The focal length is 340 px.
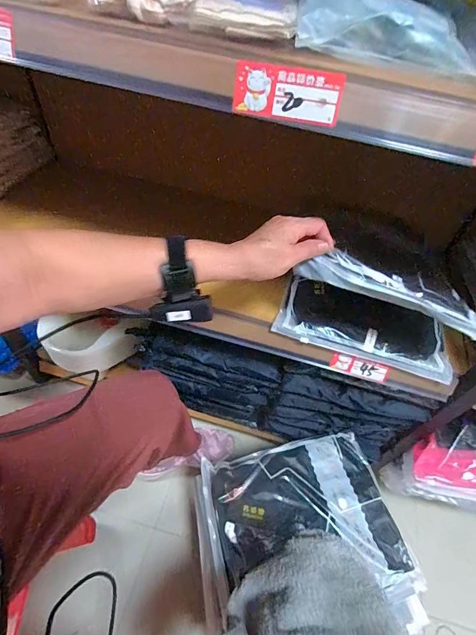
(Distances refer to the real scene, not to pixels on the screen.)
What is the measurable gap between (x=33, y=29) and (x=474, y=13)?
41.4cm

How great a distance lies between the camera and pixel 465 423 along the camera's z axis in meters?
0.615

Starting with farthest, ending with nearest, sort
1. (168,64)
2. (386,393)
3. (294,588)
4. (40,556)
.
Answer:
(386,393) > (40,556) > (294,588) > (168,64)

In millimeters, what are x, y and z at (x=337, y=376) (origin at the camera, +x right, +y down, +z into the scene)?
(173, 101, 591)

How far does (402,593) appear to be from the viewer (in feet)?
1.894

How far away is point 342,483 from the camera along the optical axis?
25.82 inches

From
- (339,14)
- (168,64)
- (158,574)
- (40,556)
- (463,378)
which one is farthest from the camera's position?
(158,574)

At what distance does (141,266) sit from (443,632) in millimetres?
985

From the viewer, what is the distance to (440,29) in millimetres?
265

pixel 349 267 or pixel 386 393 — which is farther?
pixel 386 393

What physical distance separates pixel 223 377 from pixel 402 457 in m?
0.416

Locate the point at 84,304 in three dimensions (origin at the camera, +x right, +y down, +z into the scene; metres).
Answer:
(-0.151, -0.014, 0.342)

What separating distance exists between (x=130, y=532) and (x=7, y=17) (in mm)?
902

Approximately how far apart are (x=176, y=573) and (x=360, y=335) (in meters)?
0.664

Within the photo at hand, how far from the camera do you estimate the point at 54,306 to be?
1.072 ft

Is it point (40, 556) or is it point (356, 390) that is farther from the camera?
point (356, 390)

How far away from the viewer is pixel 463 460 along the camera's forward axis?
59.9 centimetres

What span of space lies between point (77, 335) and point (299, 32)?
2.366 feet

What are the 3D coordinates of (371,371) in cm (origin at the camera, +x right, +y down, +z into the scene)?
(21.1, 8.5, 53.7)

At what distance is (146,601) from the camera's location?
73.9 cm

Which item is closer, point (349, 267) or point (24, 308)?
point (24, 308)

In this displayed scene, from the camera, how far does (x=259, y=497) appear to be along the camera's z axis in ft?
2.024

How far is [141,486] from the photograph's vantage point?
844 mm
